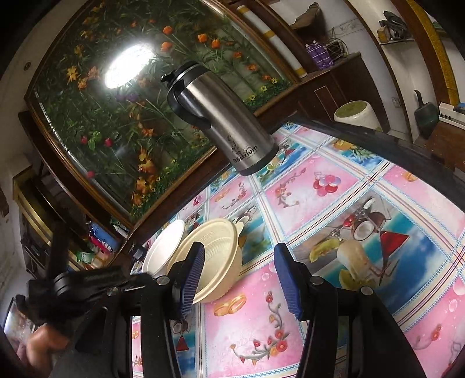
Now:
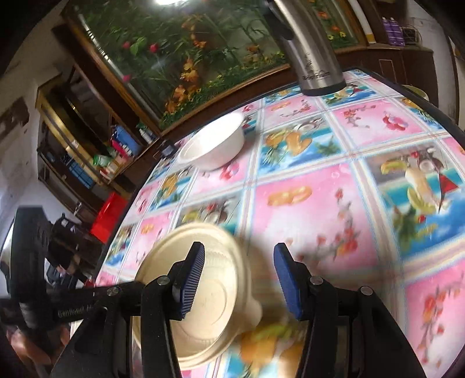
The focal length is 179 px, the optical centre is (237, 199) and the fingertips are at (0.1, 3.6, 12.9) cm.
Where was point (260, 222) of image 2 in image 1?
[210, 332]
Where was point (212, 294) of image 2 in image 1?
out of view
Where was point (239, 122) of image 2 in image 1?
[181, 232]
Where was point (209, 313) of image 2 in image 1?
out of view
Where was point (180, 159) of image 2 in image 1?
[147, 268]
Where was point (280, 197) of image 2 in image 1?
[222, 307]
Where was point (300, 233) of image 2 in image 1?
[240, 338]
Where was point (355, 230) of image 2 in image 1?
[284, 331]
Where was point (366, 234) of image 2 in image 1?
[294, 334]
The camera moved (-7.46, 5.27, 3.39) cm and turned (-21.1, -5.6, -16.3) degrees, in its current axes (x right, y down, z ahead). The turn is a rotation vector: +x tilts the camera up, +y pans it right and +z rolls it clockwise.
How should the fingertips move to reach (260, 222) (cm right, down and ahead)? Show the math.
Match in image 1: (210, 332)
Lens distortion: too large to triangulate
Depth by eye ≈ 19.8 cm
Right of the camera = (x - centre x) * depth / focal length = (260 - 237) * 19.8 / 179 = 2.5 cm
Down from the camera = (y - centre y) * depth / focal length = (222 - 199) * 19.8 / 179 = 2.5 cm
Offset = (right, down, depth) - fingertips = (2.5, 2.5, 19.8) - (0.1, 3.6, 12.9) = (2.4, -1.1, 6.9) cm
Between the fingers? no
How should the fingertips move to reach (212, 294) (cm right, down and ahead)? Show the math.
Match in image 1: out of view, so can't triangulate
Depth by eye ≈ 15.0 cm
Right of the camera ≈ -2.3 cm
Down from the camera ≈ 8.9 cm
Offset = (right, down, depth) - fingertips = (-2.3, 8.9, 15.0) - (0.1, 3.6, 12.9) = (-2.4, 5.3, 2.1) cm
Between the fingers? no
